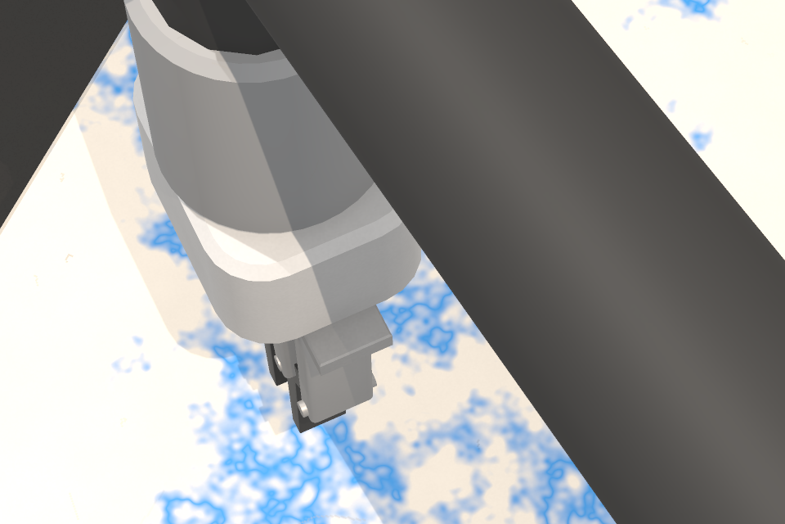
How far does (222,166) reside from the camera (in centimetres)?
70.6

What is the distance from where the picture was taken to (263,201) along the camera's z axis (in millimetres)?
717

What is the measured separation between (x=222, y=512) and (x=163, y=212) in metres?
0.108

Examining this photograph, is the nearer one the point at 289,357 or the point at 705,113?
the point at 289,357

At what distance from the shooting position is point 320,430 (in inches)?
38.45

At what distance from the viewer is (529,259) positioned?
0.502 meters

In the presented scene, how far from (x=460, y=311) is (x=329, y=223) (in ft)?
0.863

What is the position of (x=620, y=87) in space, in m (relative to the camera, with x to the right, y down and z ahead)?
(0.038, -0.029, 0.523)

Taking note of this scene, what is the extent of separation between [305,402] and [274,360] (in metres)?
0.048

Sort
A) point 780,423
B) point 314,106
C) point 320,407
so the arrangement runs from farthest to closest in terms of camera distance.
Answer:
point 320,407
point 314,106
point 780,423

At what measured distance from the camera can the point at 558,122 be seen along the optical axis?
0.513m

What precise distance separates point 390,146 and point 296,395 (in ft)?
1.052

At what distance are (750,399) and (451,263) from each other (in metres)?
0.070

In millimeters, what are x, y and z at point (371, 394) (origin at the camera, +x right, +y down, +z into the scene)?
(-6, 35, 824)

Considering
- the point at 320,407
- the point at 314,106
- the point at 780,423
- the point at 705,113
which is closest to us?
the point at 780,423

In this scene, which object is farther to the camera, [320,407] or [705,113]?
[705,113]

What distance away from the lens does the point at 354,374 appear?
2.647 feet

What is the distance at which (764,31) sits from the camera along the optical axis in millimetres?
1040

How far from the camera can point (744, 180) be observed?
39.91 inches

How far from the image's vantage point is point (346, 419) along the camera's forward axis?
0.978m

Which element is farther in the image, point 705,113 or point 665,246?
point 705,113

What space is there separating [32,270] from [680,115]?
218 millimetres

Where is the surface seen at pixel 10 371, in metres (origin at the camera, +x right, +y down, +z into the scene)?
(-0.122, 0.035, 0.989)
